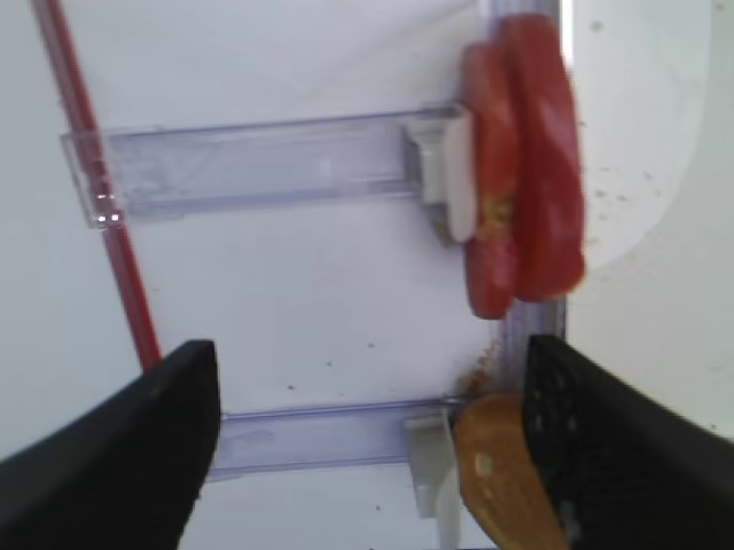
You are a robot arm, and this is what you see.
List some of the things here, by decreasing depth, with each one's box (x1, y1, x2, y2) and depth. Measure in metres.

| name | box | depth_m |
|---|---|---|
| orange round object | [453, 394, 569, 550] | 0.247 |
| clear plastic bar | [64, 107, 453, 226] | 0.231 |
| red plastic part | [33, 0, 161, 370] | 0.210 |

